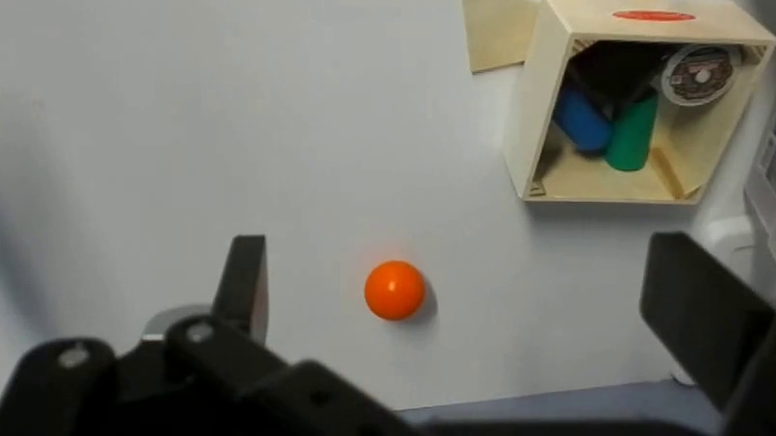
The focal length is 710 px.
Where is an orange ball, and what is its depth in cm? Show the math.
Position in the image: (395, 292)
Opposite edges: (365, 290), (425, 290)
Apparent size = 425 - 365 = 60 px
Physical size ≈ 5.0 cm
Depth = focal length * physical size / apparent size = 710 * 5.0 / 60 = 59.2 cm
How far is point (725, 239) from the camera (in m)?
0.587
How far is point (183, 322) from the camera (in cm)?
11.6
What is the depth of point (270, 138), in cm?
53.5
